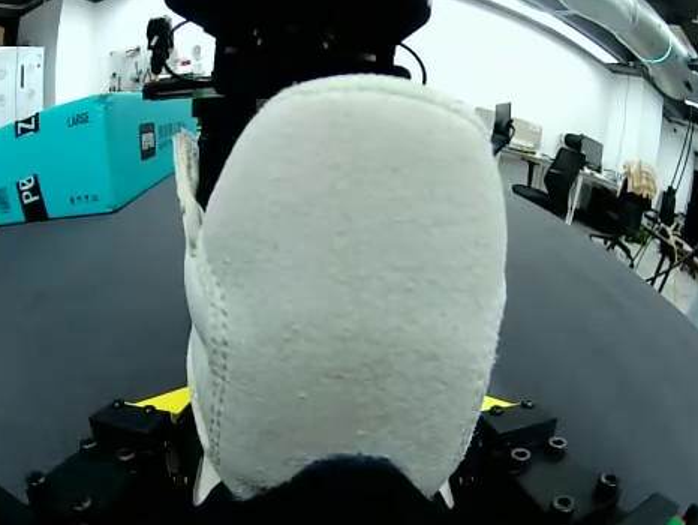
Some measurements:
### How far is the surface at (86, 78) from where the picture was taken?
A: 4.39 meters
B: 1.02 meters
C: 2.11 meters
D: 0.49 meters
C

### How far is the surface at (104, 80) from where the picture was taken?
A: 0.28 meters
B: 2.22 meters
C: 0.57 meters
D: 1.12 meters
B

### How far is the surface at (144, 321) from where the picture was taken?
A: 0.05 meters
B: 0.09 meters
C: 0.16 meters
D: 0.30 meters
C

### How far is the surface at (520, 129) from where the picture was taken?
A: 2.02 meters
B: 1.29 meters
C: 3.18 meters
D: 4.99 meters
C

